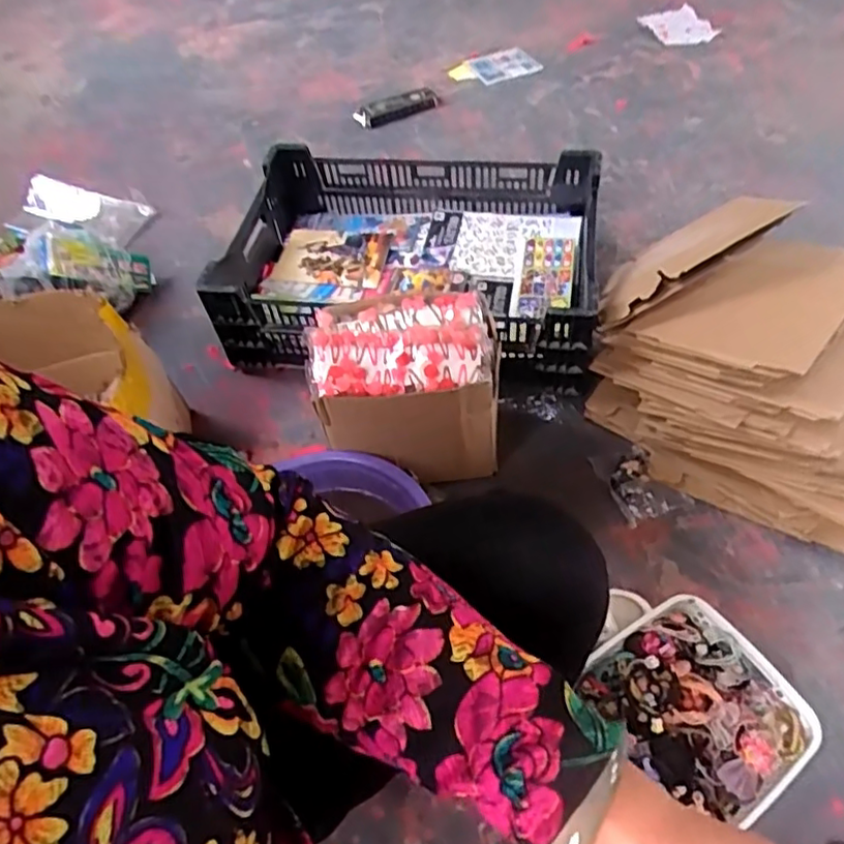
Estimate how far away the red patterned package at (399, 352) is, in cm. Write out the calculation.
Opposite edges: (308, 361), (493, 344)
Actual size ≈ 23.7 cm
Size in pixels = sqrt((493 - 308)^2 + (361 - 344)^2) = 186 px
Focal length ≈ 640 px
Depth = focal length * actual size / size in pixels = 640 * 23.7 / 186 = 81.5 cm
